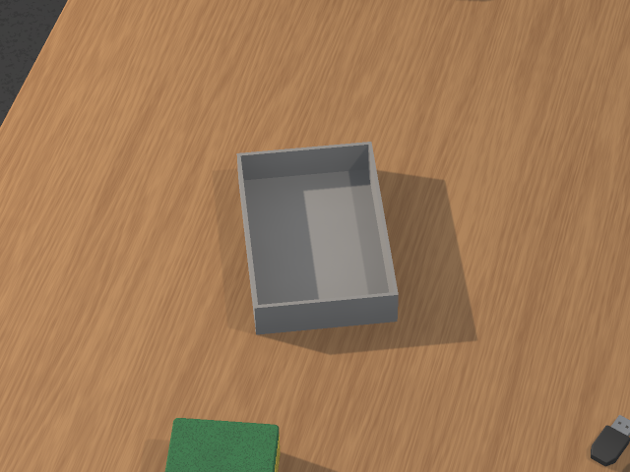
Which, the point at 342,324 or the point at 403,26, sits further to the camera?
the point at 403,26

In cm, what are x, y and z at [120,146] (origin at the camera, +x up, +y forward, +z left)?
(6.4, 137.0, 13.9)

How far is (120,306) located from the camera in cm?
127.8

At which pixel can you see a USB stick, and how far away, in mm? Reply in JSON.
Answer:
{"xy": [611, 442], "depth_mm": 1198}

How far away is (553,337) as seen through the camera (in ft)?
4.129

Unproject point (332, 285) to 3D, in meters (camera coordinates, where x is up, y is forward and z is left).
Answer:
(-0.033, 1.284, -0.012)

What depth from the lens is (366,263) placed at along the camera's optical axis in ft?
4.252

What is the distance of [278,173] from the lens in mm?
1343

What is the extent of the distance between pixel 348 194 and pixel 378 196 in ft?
0.133

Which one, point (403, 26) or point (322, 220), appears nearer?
point (322, 220)

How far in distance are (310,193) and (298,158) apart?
1.00 inches

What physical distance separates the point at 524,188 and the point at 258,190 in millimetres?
186

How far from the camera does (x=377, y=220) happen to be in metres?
1.315

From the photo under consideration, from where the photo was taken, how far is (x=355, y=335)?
126.1 centimetres

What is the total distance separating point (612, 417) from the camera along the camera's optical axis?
121.8 centimetres

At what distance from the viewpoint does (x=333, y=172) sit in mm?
1348

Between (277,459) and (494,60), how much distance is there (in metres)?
0.394

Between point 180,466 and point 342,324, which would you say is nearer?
point 180,466
